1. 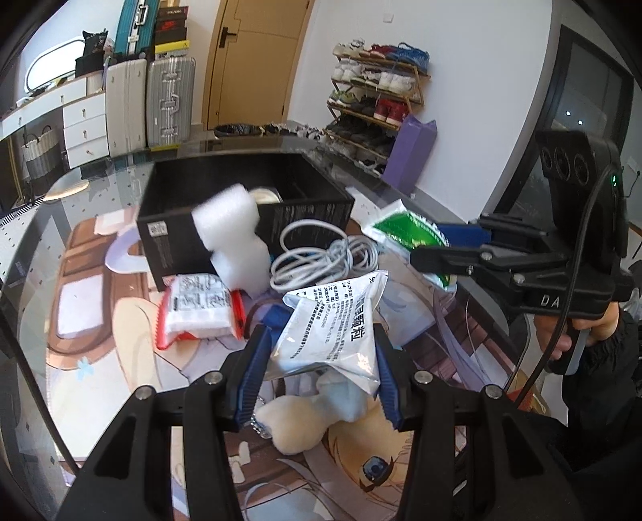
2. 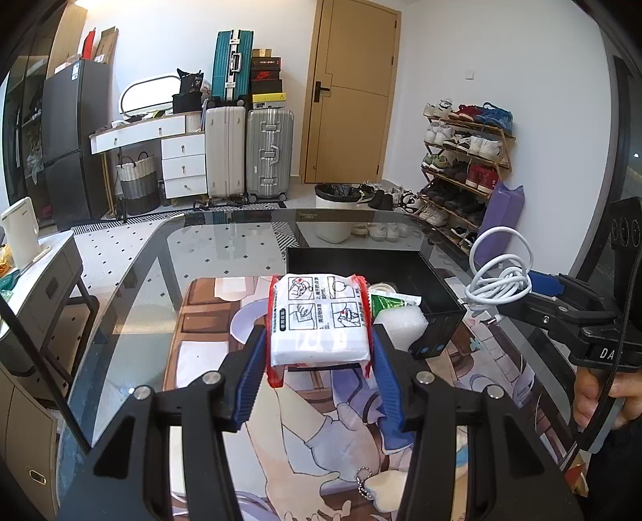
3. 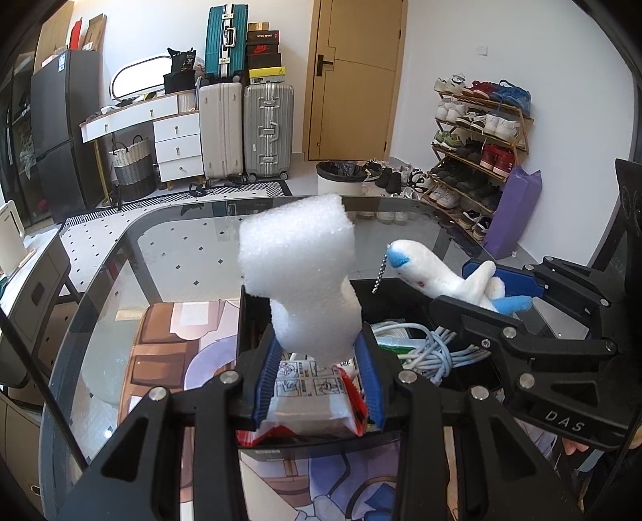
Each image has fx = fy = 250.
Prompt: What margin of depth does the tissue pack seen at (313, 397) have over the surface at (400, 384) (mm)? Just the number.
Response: 39

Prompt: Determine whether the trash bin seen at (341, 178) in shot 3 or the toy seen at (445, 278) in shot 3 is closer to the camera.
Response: toy

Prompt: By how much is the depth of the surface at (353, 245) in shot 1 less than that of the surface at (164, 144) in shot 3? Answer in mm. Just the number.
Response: 1079

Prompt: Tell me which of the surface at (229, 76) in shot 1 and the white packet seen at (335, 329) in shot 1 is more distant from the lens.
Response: surface at (229, 76) in shot 1

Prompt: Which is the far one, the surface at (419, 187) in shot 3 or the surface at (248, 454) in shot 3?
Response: surface at (419, 187) in shot 3

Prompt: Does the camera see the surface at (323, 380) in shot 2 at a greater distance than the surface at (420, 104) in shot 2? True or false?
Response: False

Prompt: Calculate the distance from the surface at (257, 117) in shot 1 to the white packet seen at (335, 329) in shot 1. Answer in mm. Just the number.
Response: 2658

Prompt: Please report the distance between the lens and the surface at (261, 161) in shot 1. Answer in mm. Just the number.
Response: 259

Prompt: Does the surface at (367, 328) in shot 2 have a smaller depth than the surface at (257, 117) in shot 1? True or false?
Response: True

